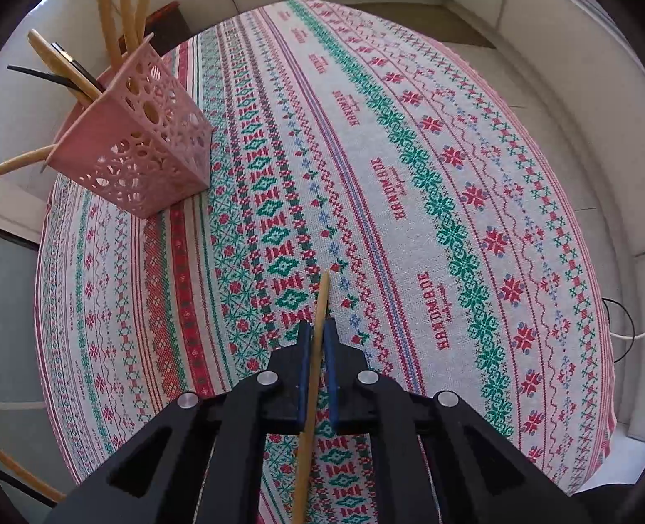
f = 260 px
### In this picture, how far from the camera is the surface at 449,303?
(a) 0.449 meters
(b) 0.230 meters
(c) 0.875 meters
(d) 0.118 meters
d

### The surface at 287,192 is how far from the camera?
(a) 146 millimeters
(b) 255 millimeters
a

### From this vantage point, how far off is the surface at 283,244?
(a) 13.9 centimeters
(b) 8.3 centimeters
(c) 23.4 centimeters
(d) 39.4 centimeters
a

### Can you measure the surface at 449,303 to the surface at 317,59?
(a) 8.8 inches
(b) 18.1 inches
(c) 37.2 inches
a

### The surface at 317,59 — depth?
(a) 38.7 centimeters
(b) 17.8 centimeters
b

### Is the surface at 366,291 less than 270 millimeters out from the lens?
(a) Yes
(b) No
a

